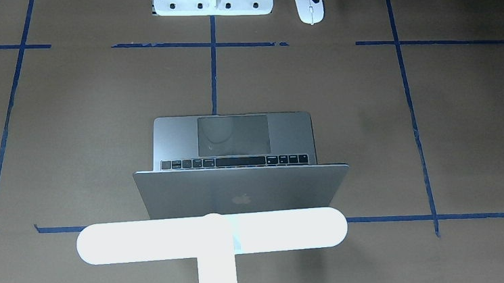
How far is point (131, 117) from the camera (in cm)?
92.0
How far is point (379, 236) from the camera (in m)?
0.84
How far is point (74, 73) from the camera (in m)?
0.96
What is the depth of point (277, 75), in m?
0.97
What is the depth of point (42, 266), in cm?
79.1
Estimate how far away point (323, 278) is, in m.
0.81
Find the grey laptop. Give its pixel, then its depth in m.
(222, 163), 0.877 m
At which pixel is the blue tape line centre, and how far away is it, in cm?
(214, 73), 96.5 cm
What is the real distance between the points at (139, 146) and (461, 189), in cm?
61.7
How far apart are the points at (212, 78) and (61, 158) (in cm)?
33.4
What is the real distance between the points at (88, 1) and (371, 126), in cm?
67.1
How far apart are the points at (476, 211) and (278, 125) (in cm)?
40.4
